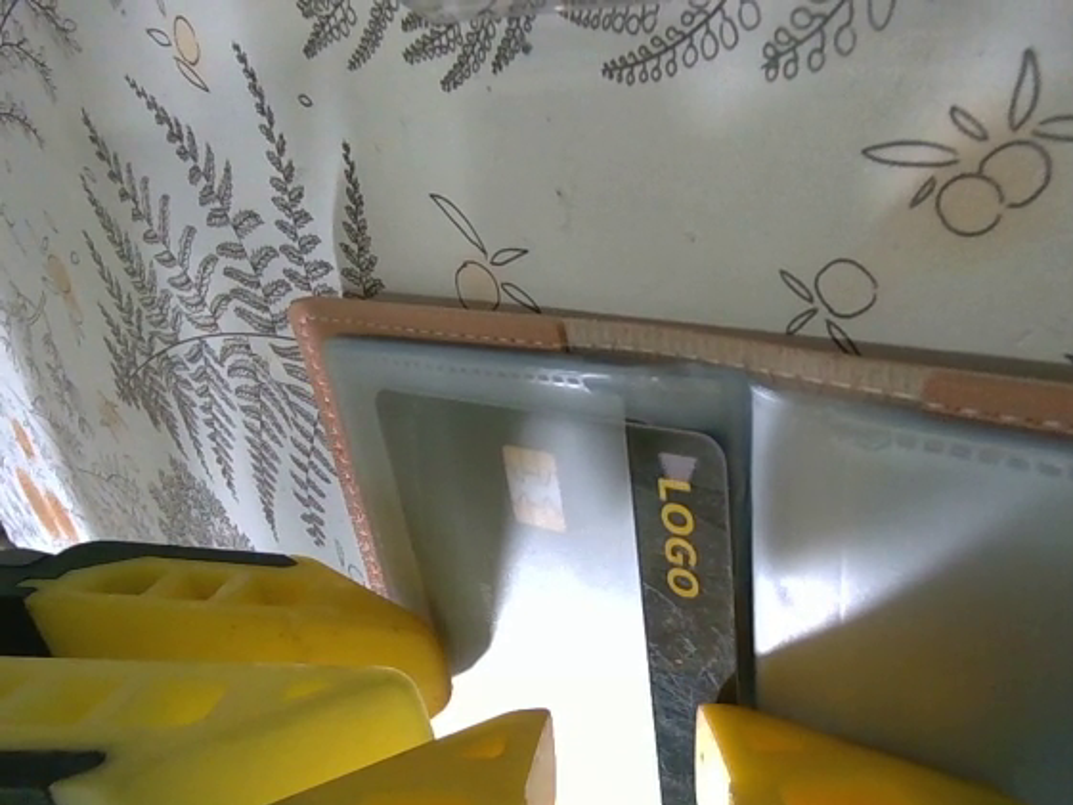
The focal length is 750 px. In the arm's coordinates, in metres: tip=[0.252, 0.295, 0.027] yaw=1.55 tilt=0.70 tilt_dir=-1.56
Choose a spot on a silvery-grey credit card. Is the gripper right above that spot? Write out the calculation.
Silvery-grey credit card: at (678, 467)
Going straight down, the gripper lands at: (664, 707)
Offset right in the picture ≈ 0.002 m
Offset up in the picture ≈ 0.036 m
Picture right, in the arm's axes = (cos(yaw), sin(yaw)) = (cos(1.55), sin(1.55)) = (0.021, 1.000)
Picture up, in the arm's axes = (-sin(yaw), cos(yaw)) = (-1.000, 0.021)
Move = offset right × picture right + offset up × picture up = 0.002 × (0.021, 1.000) + 0.036 × (-1.000, 0.021) = (-0.036, 0.003) m
Target = tip + move = (0.252, 0.295) + (-0.036, 0.003) = (0.216, 0.298) m
Length of the move = √((-0.036)² + 0.003²) = 0.036 m
Lined up (within 0.02 m)? 0.036 ≥ 0.02, so no
